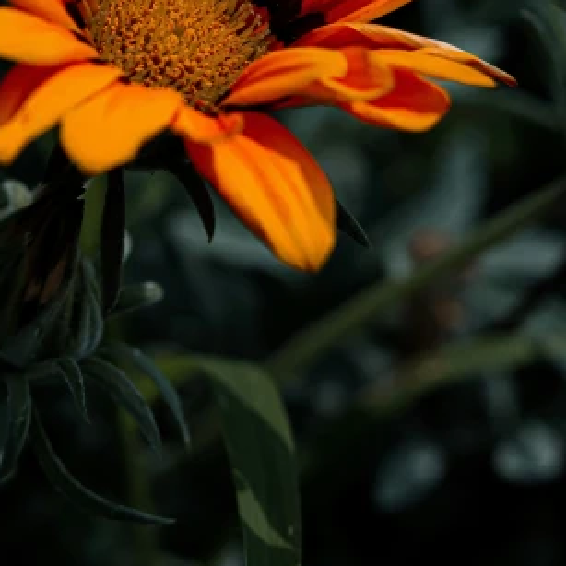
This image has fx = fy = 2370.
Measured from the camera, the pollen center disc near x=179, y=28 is 11 in away.
